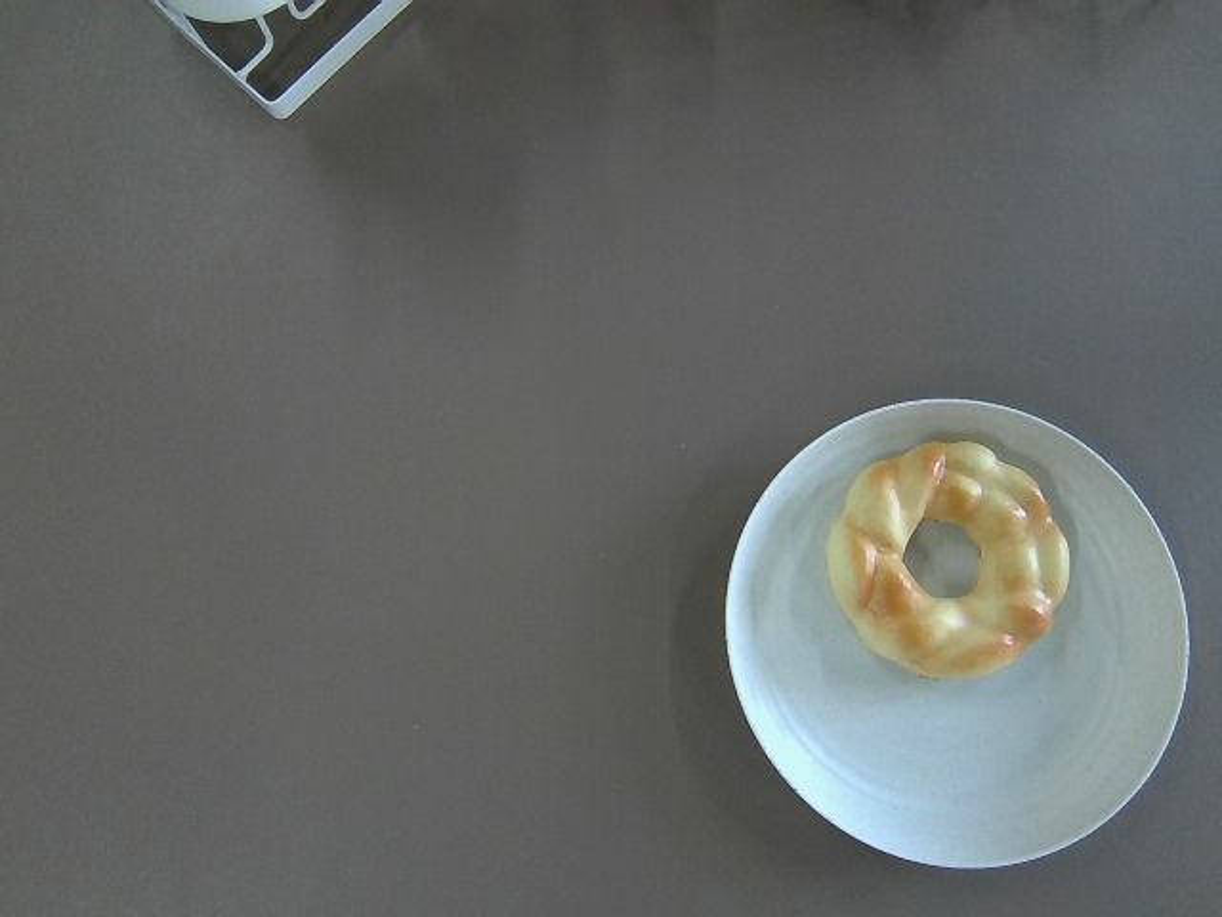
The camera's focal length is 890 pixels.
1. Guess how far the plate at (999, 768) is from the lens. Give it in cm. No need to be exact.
~39 cm
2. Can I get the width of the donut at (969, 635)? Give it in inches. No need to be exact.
~4 in
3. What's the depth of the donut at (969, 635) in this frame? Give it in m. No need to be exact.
~0.38 m
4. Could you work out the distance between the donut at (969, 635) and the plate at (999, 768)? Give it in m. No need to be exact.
~0.06 m
